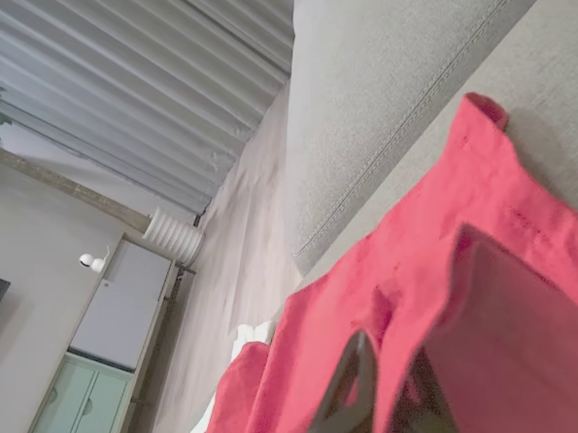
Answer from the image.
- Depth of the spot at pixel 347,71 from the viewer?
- 631 mm
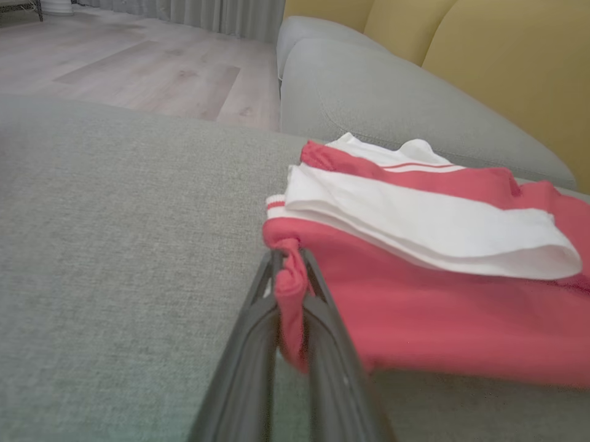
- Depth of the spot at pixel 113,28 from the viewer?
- 2256 mm
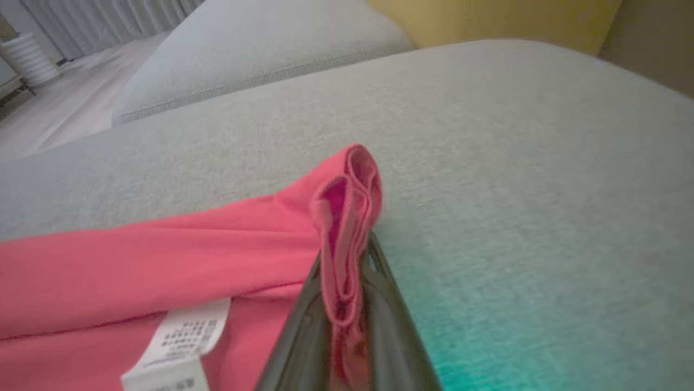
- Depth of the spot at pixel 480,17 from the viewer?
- 375 mm
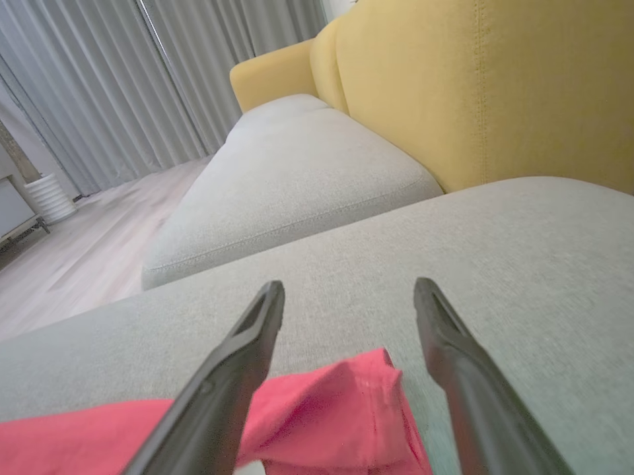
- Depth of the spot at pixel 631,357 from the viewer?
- 146 mm
